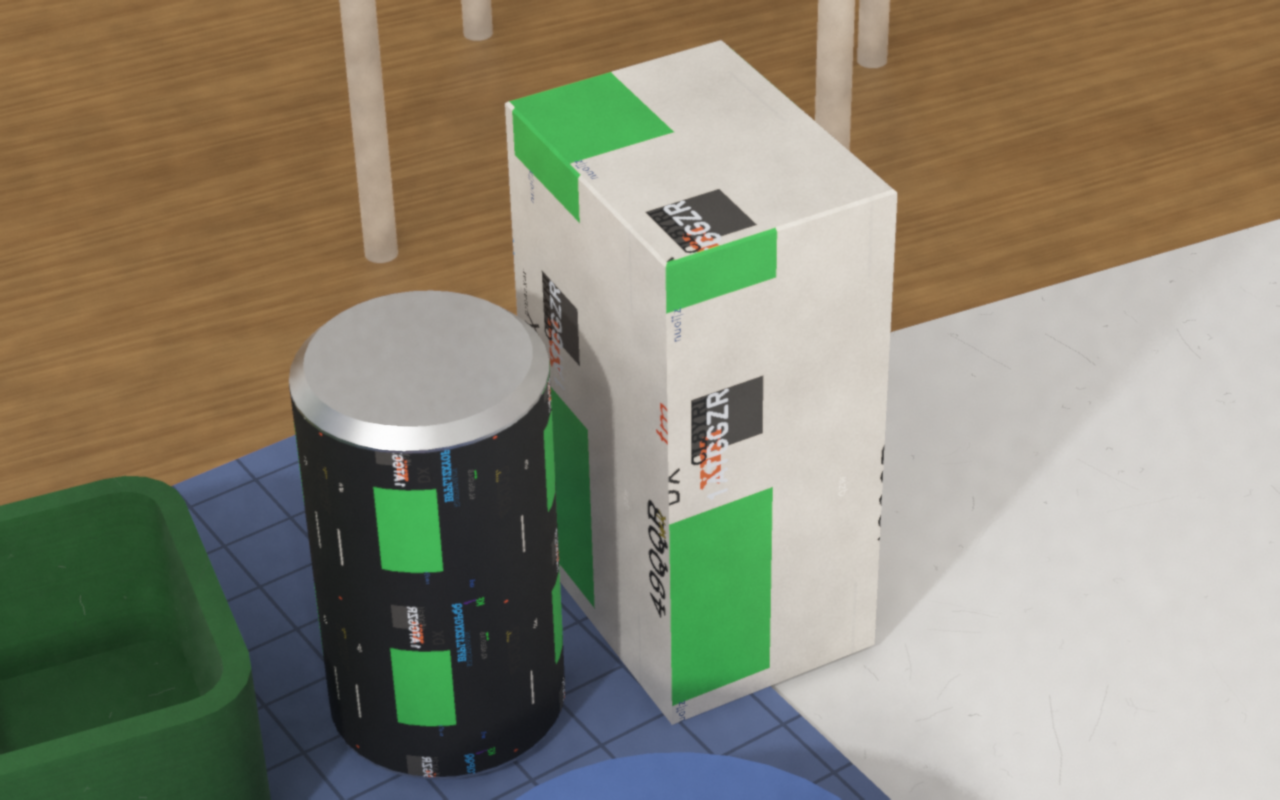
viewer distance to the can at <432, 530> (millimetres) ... 646
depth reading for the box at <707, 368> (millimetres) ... 651
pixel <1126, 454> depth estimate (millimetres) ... 815
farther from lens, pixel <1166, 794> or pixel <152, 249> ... pixel <152, 249>
